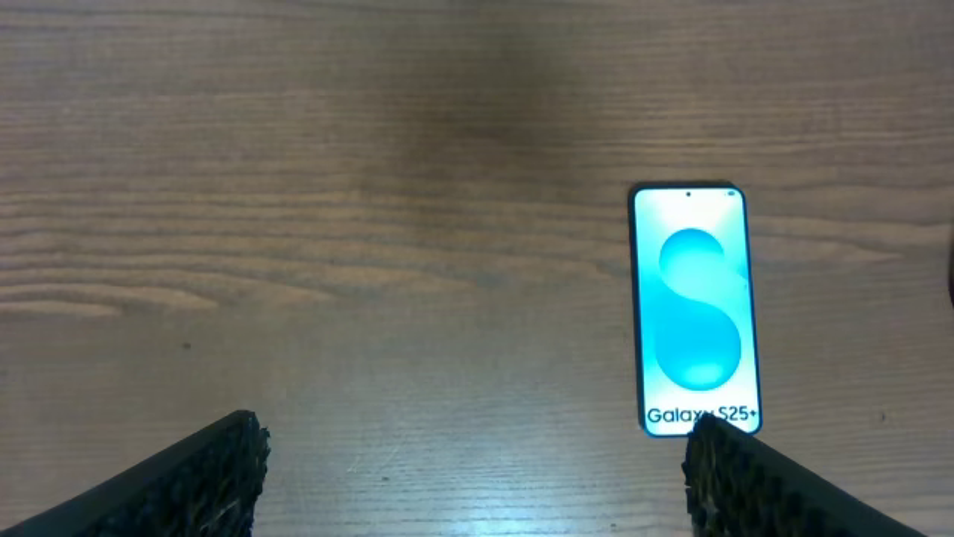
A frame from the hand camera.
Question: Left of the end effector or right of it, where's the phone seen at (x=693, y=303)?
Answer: Right

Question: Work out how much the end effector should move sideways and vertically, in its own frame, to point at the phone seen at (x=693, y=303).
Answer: 13.5 cm to the right, 8.1 cm down

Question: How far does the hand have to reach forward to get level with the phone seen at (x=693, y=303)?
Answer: About 19.3 cm

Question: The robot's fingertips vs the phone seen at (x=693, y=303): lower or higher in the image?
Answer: Lower

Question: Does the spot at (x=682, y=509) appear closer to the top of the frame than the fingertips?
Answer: No

